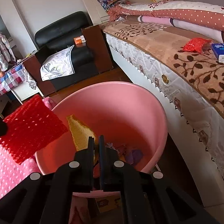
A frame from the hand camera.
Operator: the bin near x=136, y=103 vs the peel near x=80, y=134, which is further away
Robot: the bin
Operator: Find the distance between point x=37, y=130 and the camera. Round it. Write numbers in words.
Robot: fourteen centimetres
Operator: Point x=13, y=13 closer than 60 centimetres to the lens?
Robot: nope
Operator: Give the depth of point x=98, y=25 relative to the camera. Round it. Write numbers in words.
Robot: one hundred three centimetres
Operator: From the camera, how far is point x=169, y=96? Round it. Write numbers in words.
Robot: forty-six centimetres
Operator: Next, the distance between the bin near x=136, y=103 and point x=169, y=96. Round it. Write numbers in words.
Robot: twenty-eight centimetres
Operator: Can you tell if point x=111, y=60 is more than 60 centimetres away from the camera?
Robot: yep
